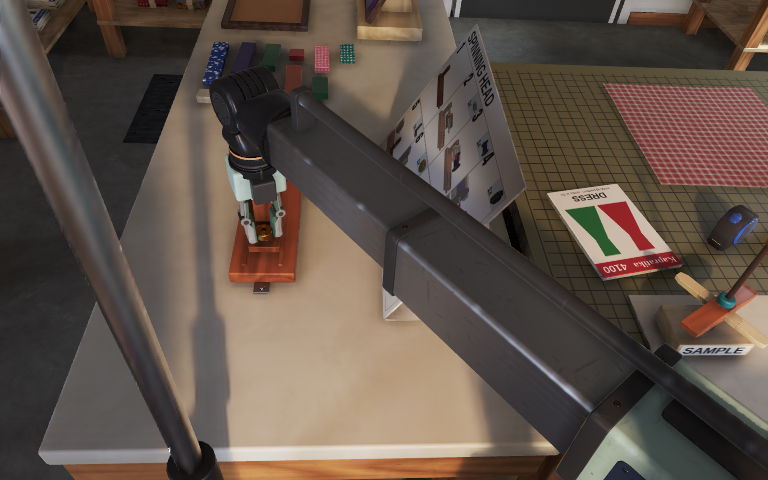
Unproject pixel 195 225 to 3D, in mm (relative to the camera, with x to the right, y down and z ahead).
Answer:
(-316, -24, 957)

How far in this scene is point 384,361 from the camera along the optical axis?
79.5cm

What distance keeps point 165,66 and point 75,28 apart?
675 millimetres

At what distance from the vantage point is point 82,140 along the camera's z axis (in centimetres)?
244.0

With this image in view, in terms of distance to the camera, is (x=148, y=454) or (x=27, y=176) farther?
(x=27, y=176)

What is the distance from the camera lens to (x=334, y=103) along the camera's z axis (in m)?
1.239

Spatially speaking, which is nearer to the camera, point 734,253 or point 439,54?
point 734,253

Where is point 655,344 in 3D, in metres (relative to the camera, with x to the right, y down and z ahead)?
(0.387, 0.149, 0.813)

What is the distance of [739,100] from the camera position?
4.285ft

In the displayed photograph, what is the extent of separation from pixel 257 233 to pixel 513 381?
0.535 metres

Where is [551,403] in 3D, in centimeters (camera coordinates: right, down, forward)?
(12.4, 12.1, 42.2)

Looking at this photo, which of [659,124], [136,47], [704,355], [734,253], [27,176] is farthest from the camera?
[136,47]

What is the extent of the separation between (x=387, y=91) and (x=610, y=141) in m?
0.490

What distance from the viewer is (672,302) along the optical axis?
2.854ft

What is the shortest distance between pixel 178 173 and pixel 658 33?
342.0 centimetres

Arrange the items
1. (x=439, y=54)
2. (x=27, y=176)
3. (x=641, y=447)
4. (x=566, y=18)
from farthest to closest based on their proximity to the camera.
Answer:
(x=566, y=18)
(x=27, y=176)
(x=439, y=54)
(x=641, y=447)

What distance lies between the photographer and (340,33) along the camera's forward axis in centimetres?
146.8

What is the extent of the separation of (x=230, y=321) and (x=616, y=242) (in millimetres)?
631

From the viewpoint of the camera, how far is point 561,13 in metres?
3.516

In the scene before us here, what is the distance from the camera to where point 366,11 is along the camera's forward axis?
145.5 cm

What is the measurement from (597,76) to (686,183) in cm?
39.7

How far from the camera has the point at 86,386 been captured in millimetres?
742
